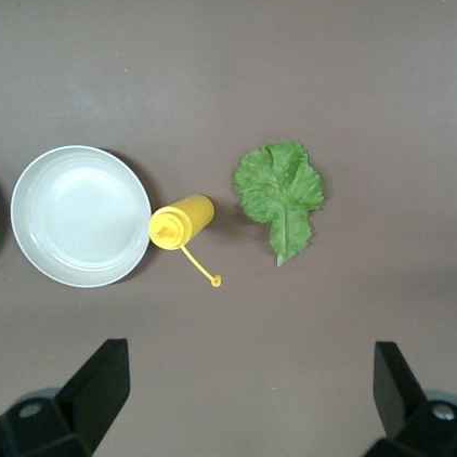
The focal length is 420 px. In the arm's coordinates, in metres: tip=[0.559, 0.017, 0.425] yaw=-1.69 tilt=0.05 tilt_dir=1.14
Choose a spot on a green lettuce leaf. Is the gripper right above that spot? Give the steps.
Green lettuce leaf: at (276, 183)
Where the gripper would land: (285, 212)
Offset right in the image ~ -0.011 m
Offset up in the image ~ 0.039 m
Image right, in the arm's axes = (cos(yaw), sin(yaw)) = (cos(-1.69), sin(-1.69)) = (-0.119, -0.993)
Image up, in the arm's axes = (-sin(yaw), cos(yaw)) = (0.993, -0.119)
Move = offset right * image right + offset up * image up = -0.011 * (-0.119, -0.993) + 0.039 * (0.993, -0.119) = (0.040, 0.006) m
Goal = tip + move = (0.559, 0.017) + (0.040, 0.006) = (0.599, 0.023) m
Length of the move = sqrt(0.040**2 + 0.006**2) = 0.040 m
Lined up (within 0.02 m)? 0.040 >= 0.02, so no
